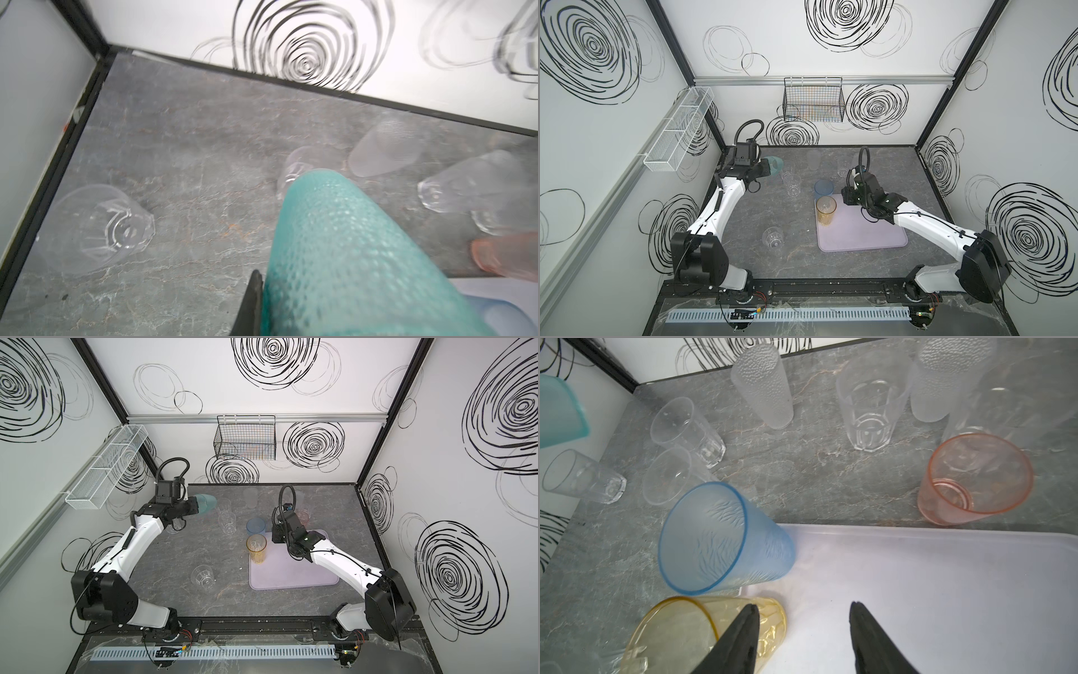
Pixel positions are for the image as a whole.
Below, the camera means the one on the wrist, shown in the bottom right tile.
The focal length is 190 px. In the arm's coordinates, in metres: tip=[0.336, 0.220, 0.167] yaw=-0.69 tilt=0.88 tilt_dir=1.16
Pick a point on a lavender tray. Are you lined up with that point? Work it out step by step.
Lavender tray: pixel (918, 585)
Where the gripper would land if lowered straight down: (841, 594)
Error right in the picture: about 0.087 m
Error up in the picture: about 0.009 m
Picture right, in the arm's axes = (cos(yaw), sin(yaw)) = (cos(-0.69), sin(-0.69)) = (0.771, -0.637)
Picture up, in the arm's axes = (-sin(yaw), cos(yaw)) = (0.637, 0.771)
Move = error right * picture right + error up * picture up = 0.087 * (0.771, -0.637) + 0.009 * (0.637, 0.771) = (0.073, -0.048) m
Target = tip + move = (0.336, 0.220) + (0.073, -0.048) = (0.409, 0.172) m
Length of the move = sqrt(0.073^2 + (-0.048)^2) = 0.087 m
Lined up (within 0.02 m)? 0.087 >= 0.02, so no
